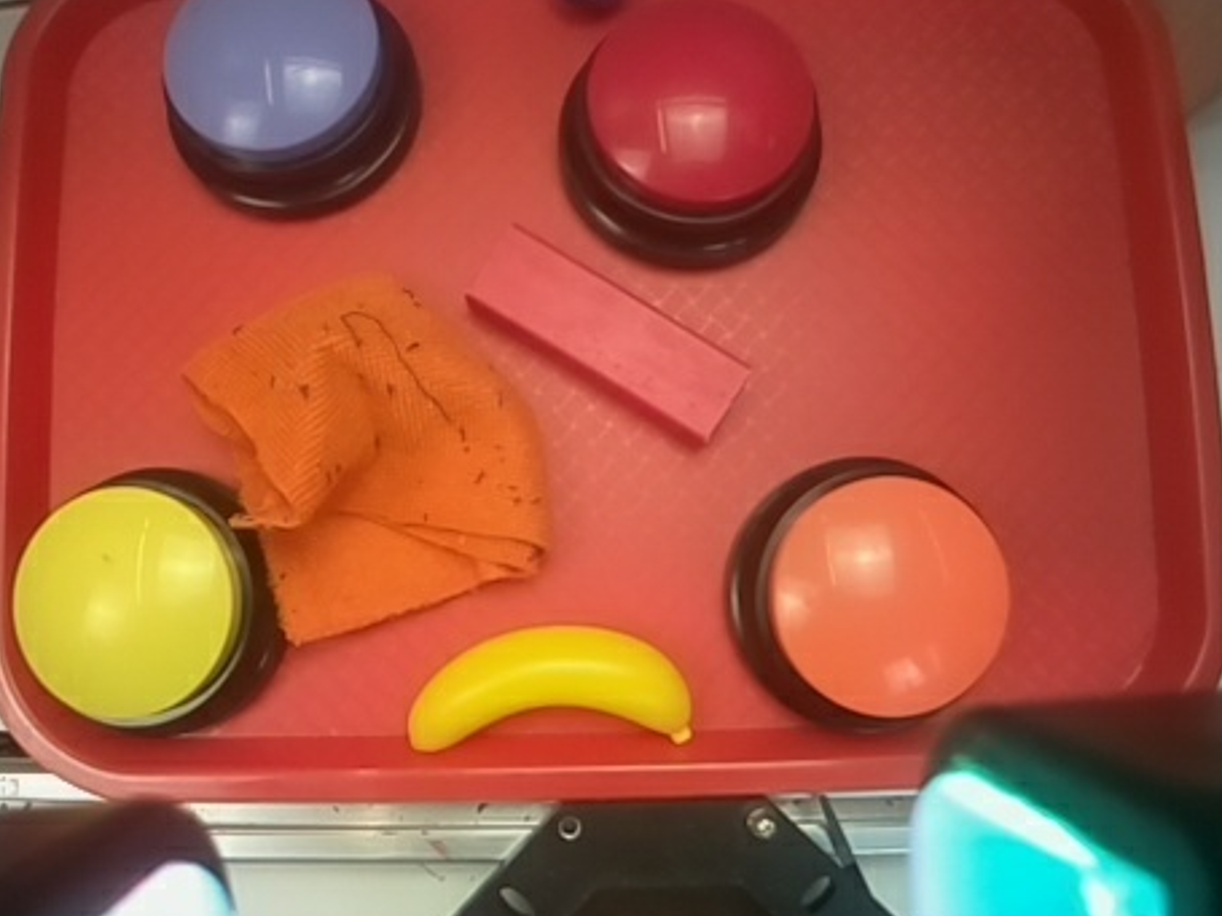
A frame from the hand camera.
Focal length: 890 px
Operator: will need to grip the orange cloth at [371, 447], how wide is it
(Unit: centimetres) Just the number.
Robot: 9.1
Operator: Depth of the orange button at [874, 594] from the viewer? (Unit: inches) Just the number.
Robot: 10.5
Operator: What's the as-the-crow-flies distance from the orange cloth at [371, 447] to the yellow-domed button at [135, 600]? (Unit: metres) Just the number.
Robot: 0.084
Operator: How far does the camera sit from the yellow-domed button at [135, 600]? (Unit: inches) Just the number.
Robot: 10.2
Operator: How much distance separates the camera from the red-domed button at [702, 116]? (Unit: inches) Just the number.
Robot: 10.8
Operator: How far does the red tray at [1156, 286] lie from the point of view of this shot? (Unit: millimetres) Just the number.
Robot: 308
